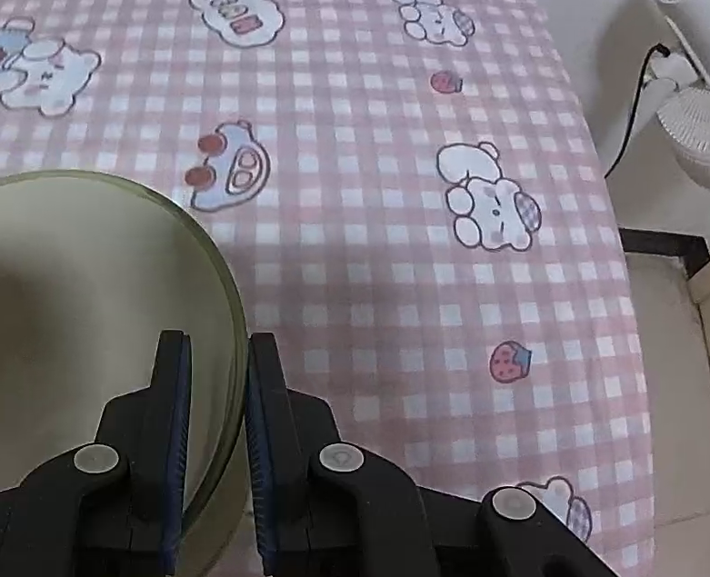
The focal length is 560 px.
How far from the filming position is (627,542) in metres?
0.258

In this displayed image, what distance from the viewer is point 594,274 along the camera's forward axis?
32.5 centimetres

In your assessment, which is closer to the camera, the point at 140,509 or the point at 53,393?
the point at 140,509

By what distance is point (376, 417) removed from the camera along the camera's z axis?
268mm

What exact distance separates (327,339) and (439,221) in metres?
0.098

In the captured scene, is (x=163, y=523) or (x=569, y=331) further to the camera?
(x=569, y=331)

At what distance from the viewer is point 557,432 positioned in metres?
0.279

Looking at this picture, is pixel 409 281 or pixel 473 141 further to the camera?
pixel 473 141

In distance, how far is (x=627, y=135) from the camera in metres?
0.628

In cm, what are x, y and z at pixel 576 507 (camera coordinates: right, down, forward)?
(12.1, 11.5, 26.4)

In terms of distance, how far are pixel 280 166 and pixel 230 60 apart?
9.8cm

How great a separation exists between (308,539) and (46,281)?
0.386 feet

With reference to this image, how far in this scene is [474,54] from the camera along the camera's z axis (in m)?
0.396

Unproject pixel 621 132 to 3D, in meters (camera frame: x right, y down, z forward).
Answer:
(0.347, -0.178, 0.635)

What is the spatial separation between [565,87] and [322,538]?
40.7 cm

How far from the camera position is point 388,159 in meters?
0.335

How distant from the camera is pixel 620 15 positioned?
25.68 inches

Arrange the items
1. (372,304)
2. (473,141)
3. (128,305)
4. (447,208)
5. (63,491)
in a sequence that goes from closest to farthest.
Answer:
(63,491) → (128,305) → (372,304) → (447,208) → (473,141)

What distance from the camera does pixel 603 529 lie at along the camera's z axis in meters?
0.260

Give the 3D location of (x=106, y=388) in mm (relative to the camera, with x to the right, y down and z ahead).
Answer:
(-71, 31, 151)

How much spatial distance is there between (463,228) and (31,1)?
378 mm

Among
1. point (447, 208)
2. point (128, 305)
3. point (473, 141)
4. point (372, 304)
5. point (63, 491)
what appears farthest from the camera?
point (473, 141)

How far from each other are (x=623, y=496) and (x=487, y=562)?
247 mm
